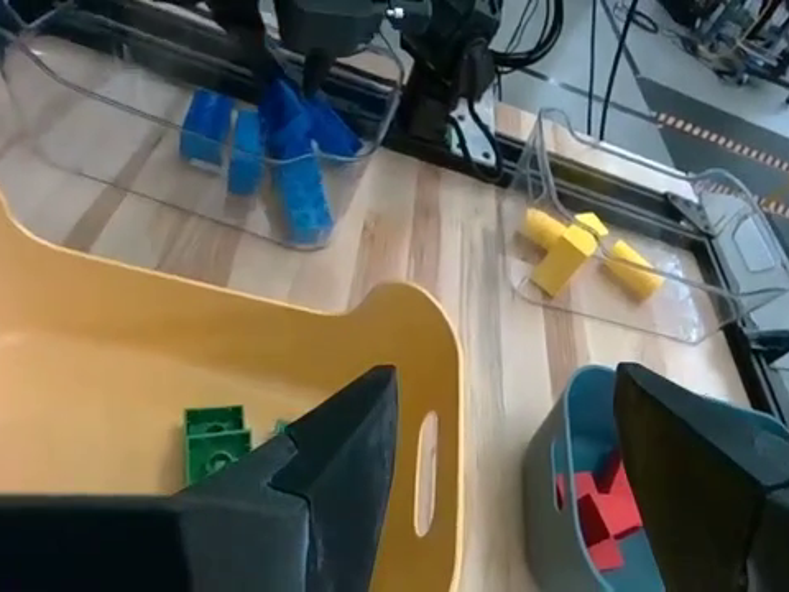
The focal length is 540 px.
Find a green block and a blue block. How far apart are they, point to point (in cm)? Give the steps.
Green block: at (209, 420), depth: about 31.4 cm
Blue block: at (206, 122), depth: about 44.8 cm
Gap in the image plane: about 22.9 cm
Depth gap = 44.8 - 31.4 = 13.4 cm
Total distance = sqrt(gap in the image plane^2 + depth gap^2) = sqrt(22.9^2 + 13.4^2) = 26.5 cm
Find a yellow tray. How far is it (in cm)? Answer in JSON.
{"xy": [74, 344], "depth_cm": 31.2}
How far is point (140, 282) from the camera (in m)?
0.290
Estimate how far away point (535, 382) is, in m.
0.437
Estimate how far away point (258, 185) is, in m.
0.437
